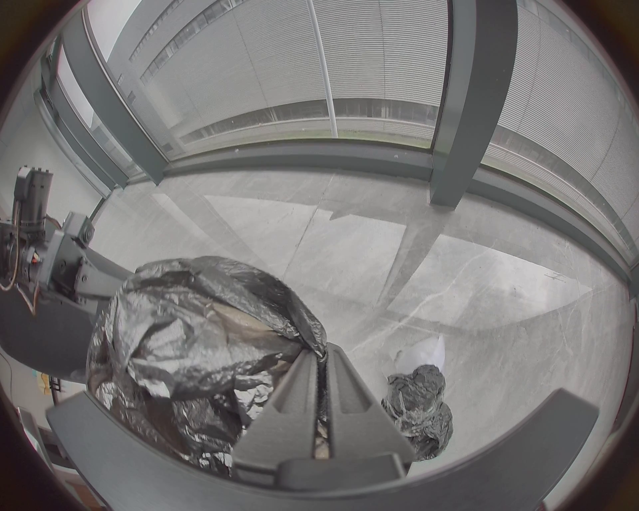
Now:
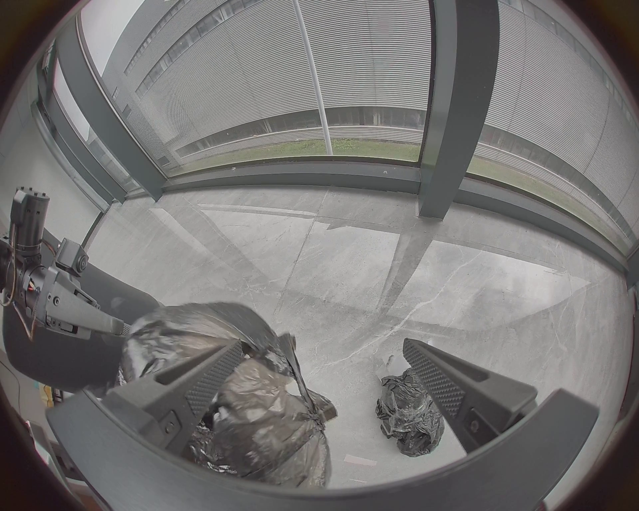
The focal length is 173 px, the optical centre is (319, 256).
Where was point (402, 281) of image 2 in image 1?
[411, 270]
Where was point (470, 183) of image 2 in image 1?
[484, 174]
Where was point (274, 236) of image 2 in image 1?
[275, 218]
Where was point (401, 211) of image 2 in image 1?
[412, 197]
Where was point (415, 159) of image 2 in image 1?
[427, 145]
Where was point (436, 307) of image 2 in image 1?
[447, 300]
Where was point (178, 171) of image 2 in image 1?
[181, 154]
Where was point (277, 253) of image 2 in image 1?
[277, 236]
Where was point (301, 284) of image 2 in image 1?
[303, 270]
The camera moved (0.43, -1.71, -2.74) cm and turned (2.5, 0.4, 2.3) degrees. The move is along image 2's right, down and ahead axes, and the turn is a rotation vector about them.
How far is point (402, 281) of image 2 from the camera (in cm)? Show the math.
Same point in image 1: (411, 270)
Lens distortion: too large to triangulate
Depth by eye ≈ 31.8 cm
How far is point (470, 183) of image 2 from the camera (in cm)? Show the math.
Same point in image 1: (484, 174)
Lens distortion: too large to triangulate
Depth by eye ≈ 34.7 cm
